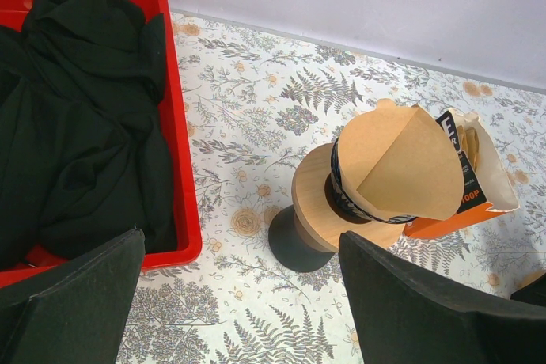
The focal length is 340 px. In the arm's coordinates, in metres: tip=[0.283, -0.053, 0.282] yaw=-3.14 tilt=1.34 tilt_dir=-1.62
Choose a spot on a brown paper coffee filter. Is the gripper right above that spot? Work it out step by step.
Brown paper coffee filter: pixel (402, 178)
Where the gripper would land: (190, 314)
Gap right in the picture ≈ 0.164 m
Gap up in the picture ≈ 0.098 m
Picture right, in the arm's axes = (cos(yaw), sin(yaw)) = (cos(-3.14), sin(-3.14)) = (-1.000, -0.002)
Picture up, in the arm's axes = (-sin(yaw), cos(yaw)) = (0.002, -1.000)
Move = gap right × picture right + gap up × picture up = 0.164 × (-1.000, -0.002) + 0.098 × (0.002, -1.000) = (-0.164, -0.098) m
Goal = tip + move = (0.283, -0.053) + (-0.164, -0.098) = (0.119, -0.151) m
Length of the move = √((-0.164)² + (-0.098)²) = 0.191 m
Lined up (within 0.02 m)? 0.191 ≥ 0.02, so no
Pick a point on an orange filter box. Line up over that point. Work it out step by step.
Orange filter box: pixel (481, 203)
Where the gripper would land: (190, 314)
Gap right in the picture ≈ 0.316 m
Gap up in the picture ≈ 0.116 m
Picture right, in the arm's axes = (cos(yaw), sin(yaw)) = (cos(-3.14), sin(-3.14)) = (-1.000, -0.002)
Picture up, in the arm's axes = (-sin(yaw), cos(yaw)) = (0.002, -1.000)
Move = gap right × picture right + gap up × picture up = 0.316 × (-1.000, -0.002) + 0.116 × (0.002, -1.000) = (-0.316, -0.117) m
Goal = tip + move = (0.283, -0.053) + (-0.316, -0.117) = (-0.033, -0.170) m
Length of the move = √((-0.316)² + (-0.117)²) = 0.337 m
Lined up before moving (within 0.02 m)? 0.337 ≥ 0.02, so no
